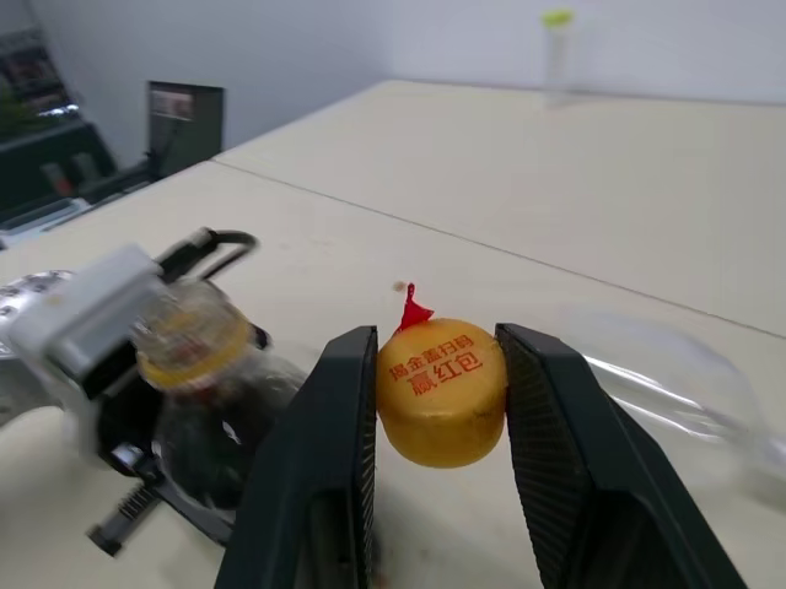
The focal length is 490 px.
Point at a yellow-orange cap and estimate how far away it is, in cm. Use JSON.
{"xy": [441, 389], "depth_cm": 8.6}
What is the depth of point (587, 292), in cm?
35.8
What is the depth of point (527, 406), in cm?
8.0
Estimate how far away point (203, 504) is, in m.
0.147
